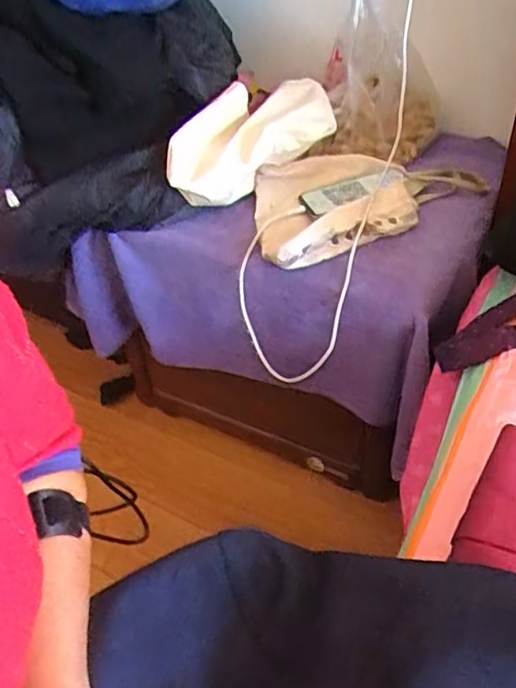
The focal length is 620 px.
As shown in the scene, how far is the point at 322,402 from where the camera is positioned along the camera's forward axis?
1.034 m

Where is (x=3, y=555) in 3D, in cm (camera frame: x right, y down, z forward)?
(-12.2, 10.2, 29.5)

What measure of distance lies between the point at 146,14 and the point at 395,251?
507mm

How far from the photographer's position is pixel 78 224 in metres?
0.911

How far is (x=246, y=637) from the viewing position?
1.374 feet

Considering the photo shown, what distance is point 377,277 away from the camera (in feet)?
2.771

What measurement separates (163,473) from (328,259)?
0.553m

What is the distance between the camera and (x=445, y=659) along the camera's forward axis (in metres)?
0.338

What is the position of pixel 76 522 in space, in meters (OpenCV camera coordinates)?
(-0.126, 0.123, 0.423)

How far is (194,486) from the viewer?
44.36 inches

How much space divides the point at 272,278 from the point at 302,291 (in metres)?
0.047

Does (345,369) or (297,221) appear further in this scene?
(345,369)

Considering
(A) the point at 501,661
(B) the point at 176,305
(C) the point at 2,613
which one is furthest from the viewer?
(B) the point at 176,305

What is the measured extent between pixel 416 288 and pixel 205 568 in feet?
1.647

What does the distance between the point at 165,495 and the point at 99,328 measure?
1.084 feet

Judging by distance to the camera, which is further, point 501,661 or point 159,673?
point 159,673

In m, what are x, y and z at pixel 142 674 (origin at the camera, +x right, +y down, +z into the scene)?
(-0.079, 0.226, 0.417)

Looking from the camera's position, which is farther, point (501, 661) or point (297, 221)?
point (297, 221)

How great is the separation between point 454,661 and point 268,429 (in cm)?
79.6

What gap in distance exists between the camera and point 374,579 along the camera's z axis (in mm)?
414

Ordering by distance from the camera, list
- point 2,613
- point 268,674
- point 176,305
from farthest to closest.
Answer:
point 176,305 > point 268,674 > point 2,613

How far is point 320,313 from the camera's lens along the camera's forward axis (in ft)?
2.870

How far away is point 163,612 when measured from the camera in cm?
43.3
